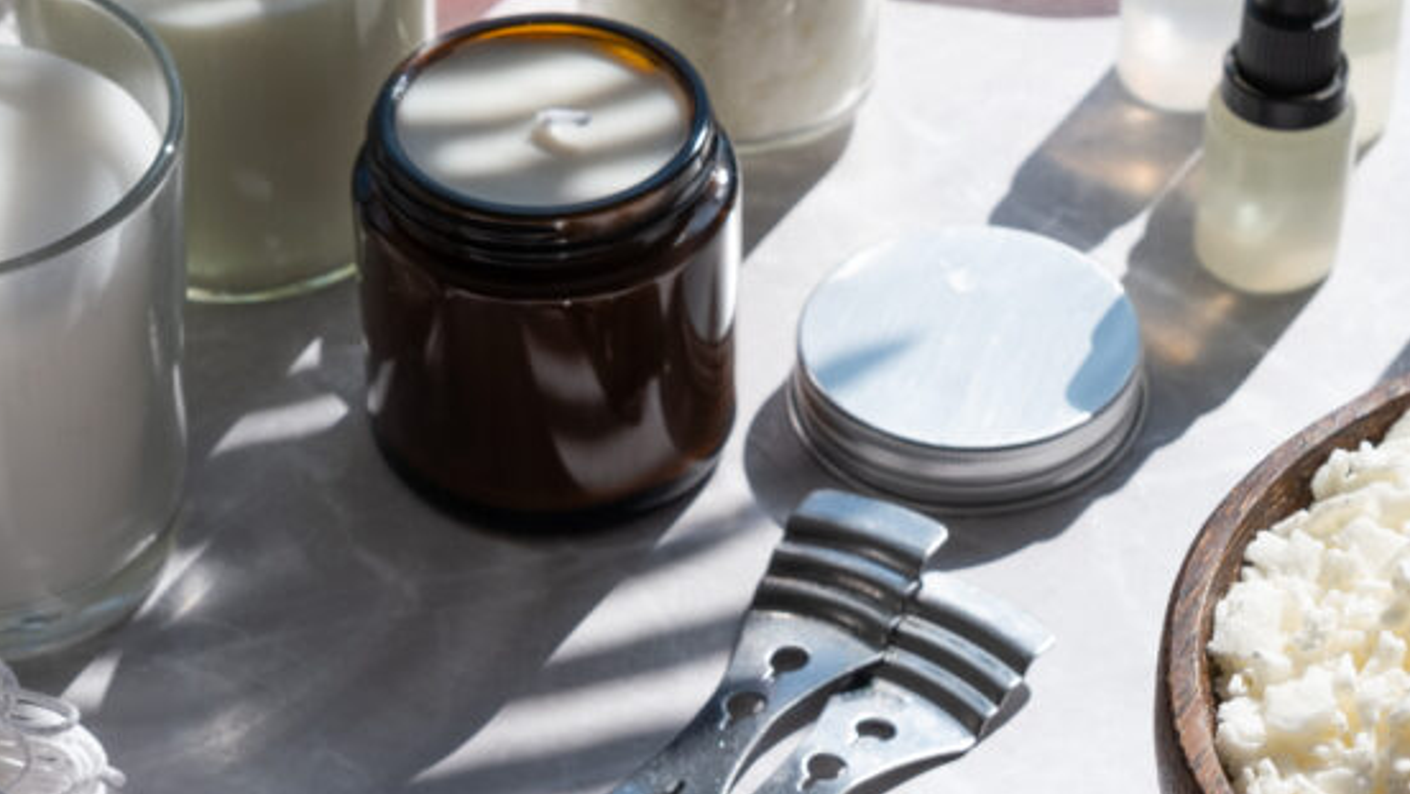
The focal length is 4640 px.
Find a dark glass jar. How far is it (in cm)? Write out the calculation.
Pixel: (550, 297)
Opposite edges: (540, 524), (565, 16)
Apparent size = √((565 − 540)² + (524 − 16)²) = 509 px
True size ≈ 8.1 cm
Distance = focal length × true size / apparent size = 4640 × 8.1 / 509 = 73.8 cm
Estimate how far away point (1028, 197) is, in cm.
82.5
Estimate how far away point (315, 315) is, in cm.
81.4
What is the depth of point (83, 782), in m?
0.719
